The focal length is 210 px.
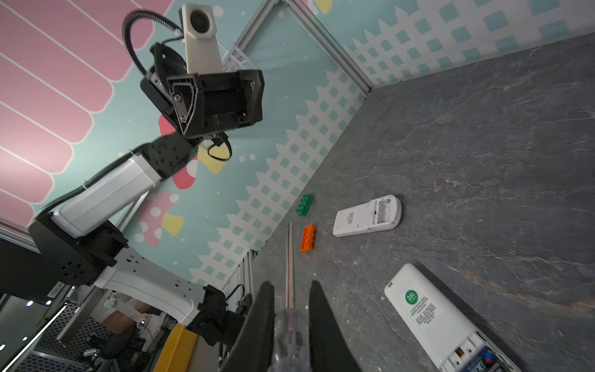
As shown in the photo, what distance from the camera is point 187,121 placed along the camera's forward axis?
241mm

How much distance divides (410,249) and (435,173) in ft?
0.416

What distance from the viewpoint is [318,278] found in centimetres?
42.6

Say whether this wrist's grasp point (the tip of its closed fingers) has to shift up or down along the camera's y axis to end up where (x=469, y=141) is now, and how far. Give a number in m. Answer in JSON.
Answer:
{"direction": "up", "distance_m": 0.103}

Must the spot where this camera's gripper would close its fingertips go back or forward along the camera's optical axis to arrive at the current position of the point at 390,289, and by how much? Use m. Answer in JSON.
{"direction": "forward", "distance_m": 0.189}

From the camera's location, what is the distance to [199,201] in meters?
0.731

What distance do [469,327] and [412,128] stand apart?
348 millimetres

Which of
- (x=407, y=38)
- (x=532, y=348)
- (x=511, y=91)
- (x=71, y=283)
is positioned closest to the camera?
(x=532, y=348)

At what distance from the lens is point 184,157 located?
0.344 metres

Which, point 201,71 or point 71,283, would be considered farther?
point 71,283

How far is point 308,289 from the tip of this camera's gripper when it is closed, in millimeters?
381

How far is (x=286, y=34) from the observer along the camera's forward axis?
68.4 cm

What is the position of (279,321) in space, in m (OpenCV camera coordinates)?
(-0.004, 0.045, 0.070)

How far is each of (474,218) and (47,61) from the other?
3.245 feet

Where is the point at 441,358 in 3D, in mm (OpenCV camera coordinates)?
(148, 167, 206)

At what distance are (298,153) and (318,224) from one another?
1.048 ft

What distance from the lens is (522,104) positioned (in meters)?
0.288

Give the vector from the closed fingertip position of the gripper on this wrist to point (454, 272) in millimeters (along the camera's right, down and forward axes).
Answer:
(195, 55, 155)

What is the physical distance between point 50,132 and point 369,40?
3.085 feet

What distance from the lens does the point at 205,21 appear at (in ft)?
0.849

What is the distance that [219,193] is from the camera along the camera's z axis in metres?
0.743

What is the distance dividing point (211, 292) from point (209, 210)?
0.322 metres

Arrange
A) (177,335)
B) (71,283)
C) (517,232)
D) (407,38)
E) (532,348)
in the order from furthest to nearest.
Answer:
(177,335)
(407,38)
(71,283)
(517,232)
(532,348)

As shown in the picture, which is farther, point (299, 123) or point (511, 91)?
point (299, 123)

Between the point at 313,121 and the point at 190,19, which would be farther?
the point at 313,121

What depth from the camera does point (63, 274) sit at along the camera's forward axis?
0.344 metres

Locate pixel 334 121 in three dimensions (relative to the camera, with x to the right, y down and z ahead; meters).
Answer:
(0.159, -0.199, 0.789)
